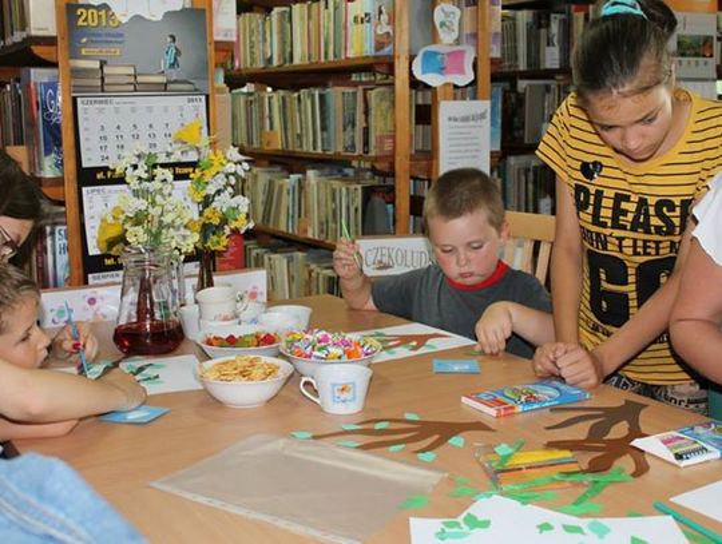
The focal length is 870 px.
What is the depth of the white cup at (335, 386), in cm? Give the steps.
Opposite edges: (299, 388), (368, 388)
Real span ≈ 11.3 cm
Span in the image = 368 − 299 = 69 px
Depth = focal length × real span ÷ span in the image = 870 × 11.3 ÷ 69 = 142.5 cm
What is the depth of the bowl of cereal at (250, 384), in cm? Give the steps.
Opposite edges: (197, 371), (293, 371)
Real span ≈ 16.3 cm
Span in the image = 293 − 197 = 96 px
Depth = focal length × real span ÷ span in the image = 870 × 16.3 ÷ 96 = 147.7 cm
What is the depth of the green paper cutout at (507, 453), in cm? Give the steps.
Opposite edges: (496, 468), (524, 441)
Real span ≈ 5.5 cm
Span in the image = √((524 − 496)² + (468 − 441)²) = 39 px
Depth = focal length × real span ÷ span in the image = 870 × 5.5 ÷ 39 = 122.7 cm
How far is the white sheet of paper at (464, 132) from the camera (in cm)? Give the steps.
Opposite edges: (465, 100), (465, 168)
Real span ≈ 28.2 cm
Span in the image = 168 − 100 = 68 px
Depth = focal length × real span ÷ span in the image = 870 × 28.2 ÷ 68 = 360.8 cm
